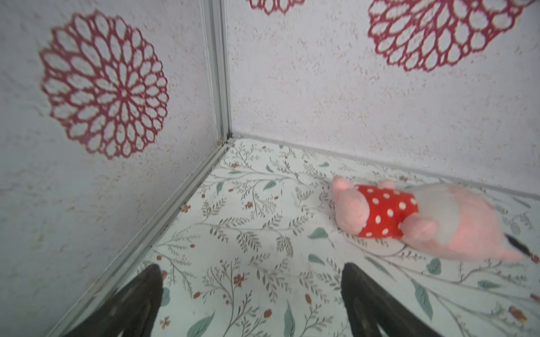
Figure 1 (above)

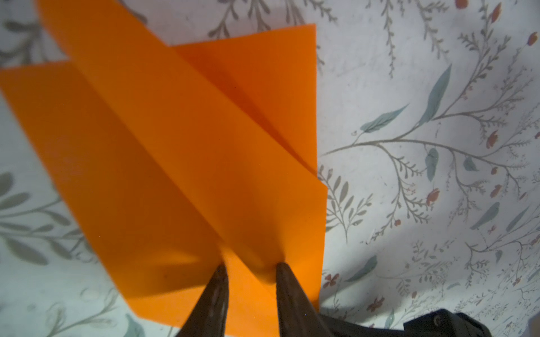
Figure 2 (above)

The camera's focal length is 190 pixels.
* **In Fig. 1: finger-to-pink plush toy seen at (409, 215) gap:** 23.1 centimeters
